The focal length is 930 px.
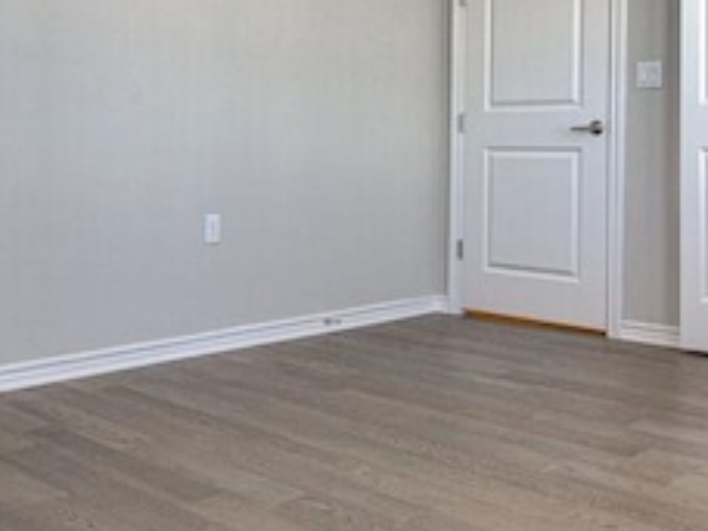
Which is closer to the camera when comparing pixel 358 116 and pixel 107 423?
pixel 107 423

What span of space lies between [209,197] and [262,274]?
0.44 m

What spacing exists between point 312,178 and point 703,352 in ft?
5.93

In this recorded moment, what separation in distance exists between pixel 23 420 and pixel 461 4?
9.72 ft

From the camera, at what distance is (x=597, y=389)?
326 cm

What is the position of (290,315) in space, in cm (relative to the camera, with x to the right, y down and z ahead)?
(-28, 20, 414)

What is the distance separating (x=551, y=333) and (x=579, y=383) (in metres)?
0.99

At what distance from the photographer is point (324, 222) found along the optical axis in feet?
13.9

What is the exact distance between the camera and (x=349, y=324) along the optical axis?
4.39m

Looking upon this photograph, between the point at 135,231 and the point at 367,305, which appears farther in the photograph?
the point at 367,305

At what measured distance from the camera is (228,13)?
12.3 ft

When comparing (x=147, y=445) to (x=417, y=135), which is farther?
(x=417, y=135)

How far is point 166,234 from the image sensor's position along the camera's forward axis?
3622 millimetres

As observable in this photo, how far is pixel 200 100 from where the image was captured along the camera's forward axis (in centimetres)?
368

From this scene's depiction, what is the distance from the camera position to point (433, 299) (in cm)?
486

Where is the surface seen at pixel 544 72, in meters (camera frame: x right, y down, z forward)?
(0.92, -0.93, 4.36)

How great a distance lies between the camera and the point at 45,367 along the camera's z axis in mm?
3293

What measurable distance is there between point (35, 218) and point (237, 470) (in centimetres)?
132

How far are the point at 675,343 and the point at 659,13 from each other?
142cm

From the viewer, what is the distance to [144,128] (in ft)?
11.5

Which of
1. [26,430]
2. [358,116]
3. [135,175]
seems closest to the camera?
[26,430]

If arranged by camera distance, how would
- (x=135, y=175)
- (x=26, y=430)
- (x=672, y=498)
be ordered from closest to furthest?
(x=672, y=498) → (x=26, y=430) → (x=135, y=175)

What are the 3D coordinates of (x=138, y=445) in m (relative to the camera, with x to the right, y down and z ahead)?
(-0.58, 0.47, 2.60)
